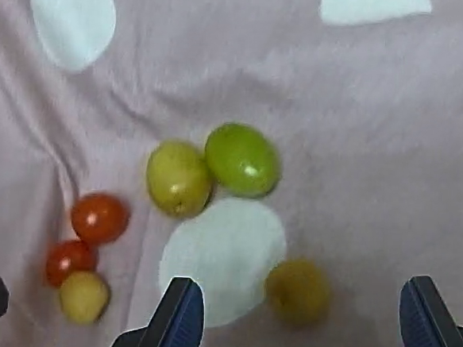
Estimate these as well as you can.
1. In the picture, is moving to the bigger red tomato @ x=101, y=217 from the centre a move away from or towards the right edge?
away from
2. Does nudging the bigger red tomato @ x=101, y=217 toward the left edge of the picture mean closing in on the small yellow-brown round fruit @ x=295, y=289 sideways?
no
